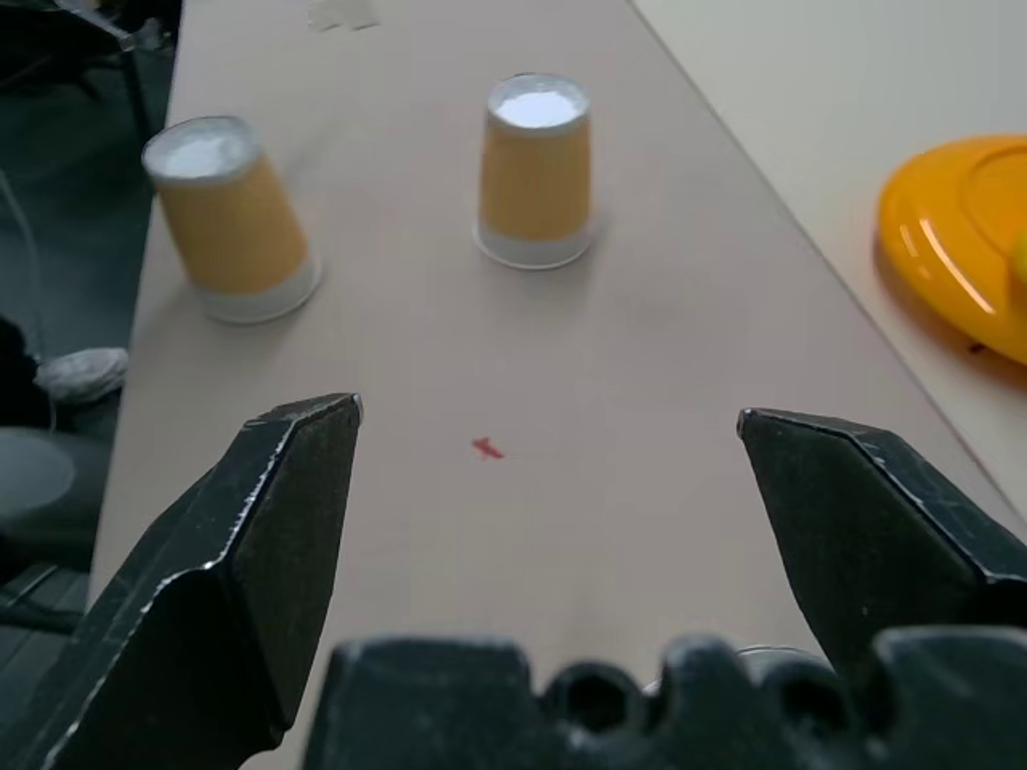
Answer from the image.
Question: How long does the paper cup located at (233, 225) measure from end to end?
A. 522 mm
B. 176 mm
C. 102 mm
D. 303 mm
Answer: C

